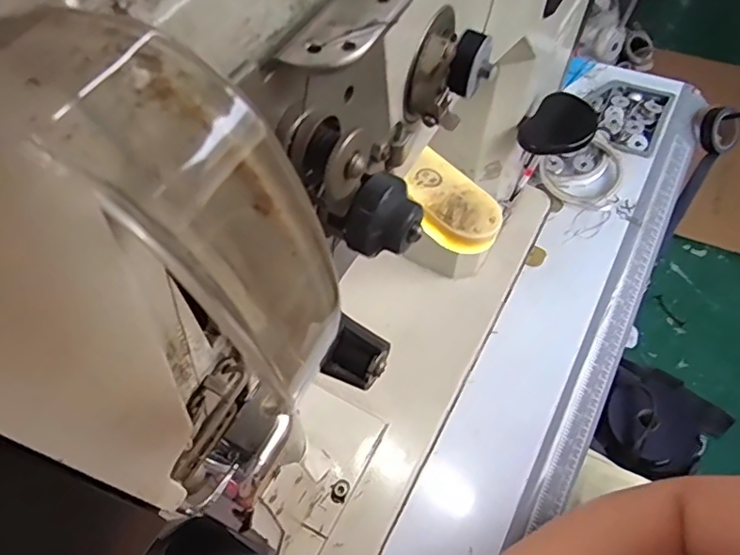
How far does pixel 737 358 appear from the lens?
1256mm

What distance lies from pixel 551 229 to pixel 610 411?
658 mm

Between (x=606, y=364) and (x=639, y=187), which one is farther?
(x=639, y=187)

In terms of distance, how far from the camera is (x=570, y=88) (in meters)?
0.69

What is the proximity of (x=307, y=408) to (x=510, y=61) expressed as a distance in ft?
1.02

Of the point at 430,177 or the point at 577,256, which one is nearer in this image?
the point at 430,177

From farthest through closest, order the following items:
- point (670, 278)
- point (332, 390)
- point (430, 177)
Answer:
1. point (670, 278)
2. point (332, 390)
3. point (430, 177)

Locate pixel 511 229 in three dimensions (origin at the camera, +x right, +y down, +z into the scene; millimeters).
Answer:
(146, -49, 576)

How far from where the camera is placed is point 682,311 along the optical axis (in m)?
1.34

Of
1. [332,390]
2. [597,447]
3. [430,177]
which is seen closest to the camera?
[430,177]

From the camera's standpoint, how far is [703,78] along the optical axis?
1.89 m

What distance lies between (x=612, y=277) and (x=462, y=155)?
0.25 m

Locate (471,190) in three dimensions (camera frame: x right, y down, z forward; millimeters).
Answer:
(46, -40, 256)

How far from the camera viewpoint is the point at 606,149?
2.049 feet

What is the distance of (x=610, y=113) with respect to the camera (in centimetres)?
66.4

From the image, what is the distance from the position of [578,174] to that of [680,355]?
885 millimetres

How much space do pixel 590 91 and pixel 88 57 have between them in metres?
0.72

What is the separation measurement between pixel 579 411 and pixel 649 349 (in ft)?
3.12

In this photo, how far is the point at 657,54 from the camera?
1.81 meters

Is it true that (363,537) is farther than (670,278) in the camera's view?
No

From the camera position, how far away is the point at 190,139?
2.87 inches

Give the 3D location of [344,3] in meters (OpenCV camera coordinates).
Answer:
(-0.005, -0.057, 0.119)

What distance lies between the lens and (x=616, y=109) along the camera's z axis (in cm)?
66.5
